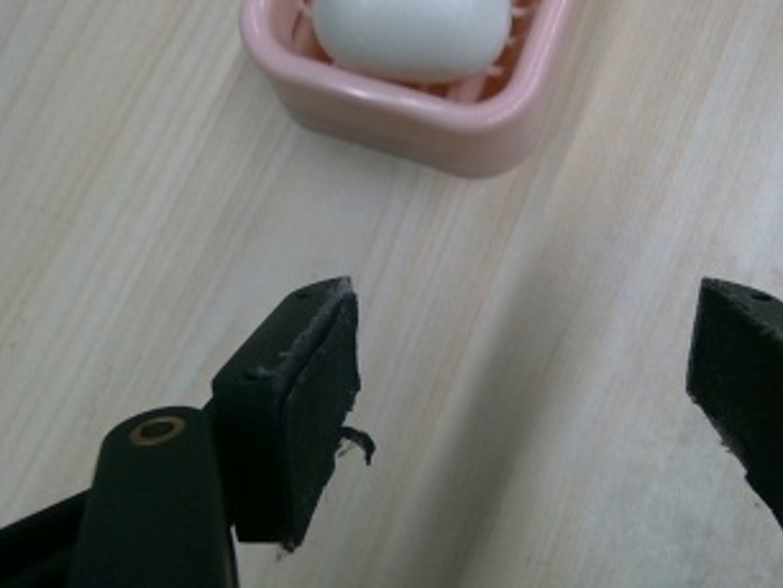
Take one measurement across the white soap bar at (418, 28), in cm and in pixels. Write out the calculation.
Real size ~ 4.9 cm
Endpoints: (316, 28), (510, 28)
Size in the image = 510 - 316 = 194 px
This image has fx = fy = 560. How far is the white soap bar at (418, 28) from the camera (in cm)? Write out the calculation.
Depth = focal length * real size / size in the image = 560 * 4.9 / 194 = 14.1 cm
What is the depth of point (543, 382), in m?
0.162
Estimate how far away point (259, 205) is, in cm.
17.2
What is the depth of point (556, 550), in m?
0.155
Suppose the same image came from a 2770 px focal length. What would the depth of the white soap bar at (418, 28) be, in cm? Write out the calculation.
Depth = focal length * real size / size in the image = 2770 * 4.9 / 194 = 70.0 cm
